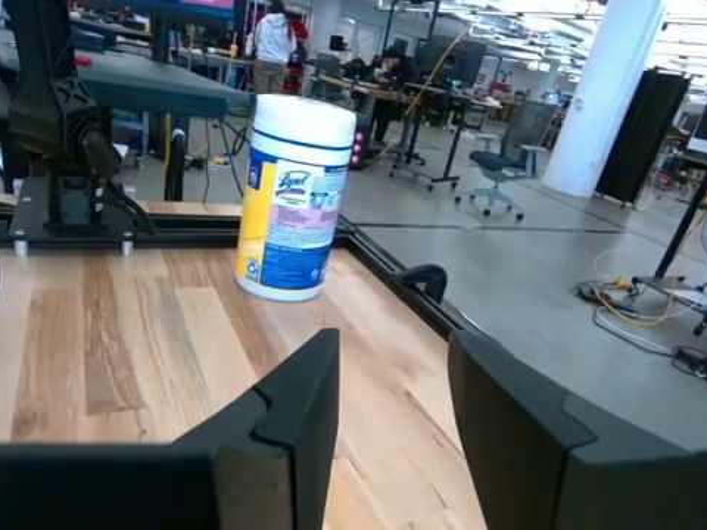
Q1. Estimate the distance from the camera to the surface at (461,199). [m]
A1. About 4.96 metres

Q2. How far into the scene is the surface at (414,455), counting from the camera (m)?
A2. About 0.37 metres

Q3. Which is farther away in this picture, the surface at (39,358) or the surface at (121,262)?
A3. The surface at (121,262)

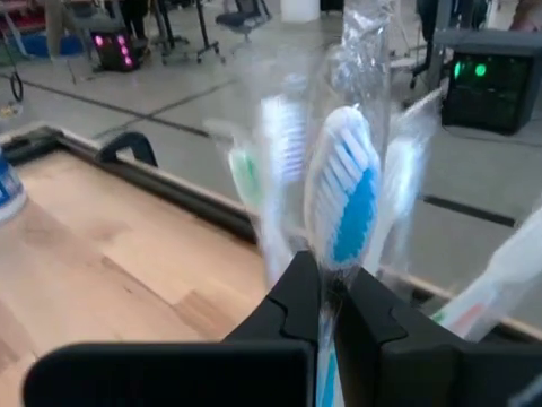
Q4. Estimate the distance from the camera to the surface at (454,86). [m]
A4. About 2.39 metres

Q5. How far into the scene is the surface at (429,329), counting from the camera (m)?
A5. About 0.06 metres

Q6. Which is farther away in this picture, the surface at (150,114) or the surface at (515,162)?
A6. The surface at (150,114)

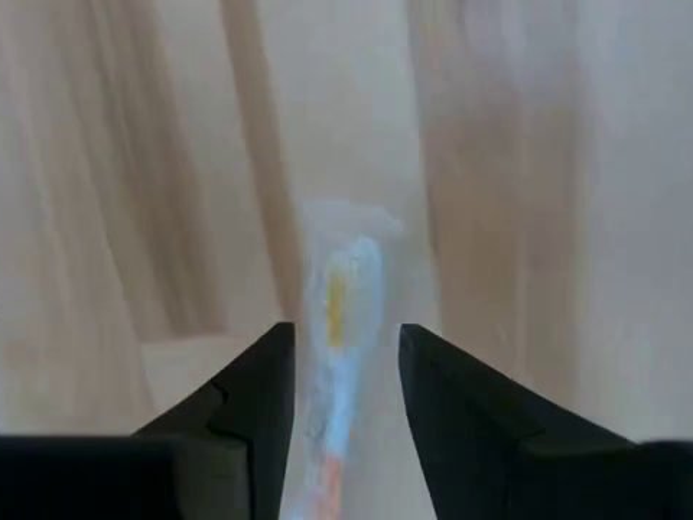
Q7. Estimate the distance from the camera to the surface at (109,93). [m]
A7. About 0.12 metres

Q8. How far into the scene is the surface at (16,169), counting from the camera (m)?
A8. About 0.12 metres

